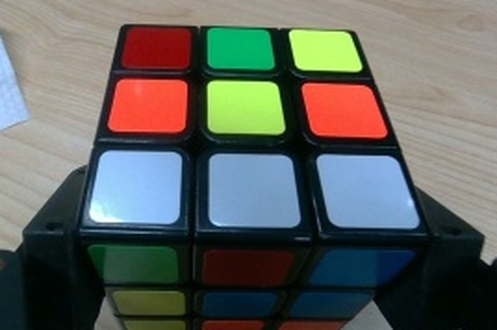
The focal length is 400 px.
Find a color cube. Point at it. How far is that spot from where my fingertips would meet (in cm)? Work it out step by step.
Where the fingertips would meet: at (222, 195), depth ≈ 11.2 cm
Color cube: at (242, 180), depth ≈ 7.1 cm
Ahead = object depth - fingertip depth = 7.1 - 11.2 = -4.1 cm
Right of the fingertips ≈ 0.0 cm
Down from the fingertips ≈ -0.5 cm
Total distance = √(ahead² + right² + down²) = √((-4.1)² + 0.0² + (-0.5)²) = 4.1 cm
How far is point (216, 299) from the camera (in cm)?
8.1
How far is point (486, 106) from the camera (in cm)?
16.9
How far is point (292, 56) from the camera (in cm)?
9.0
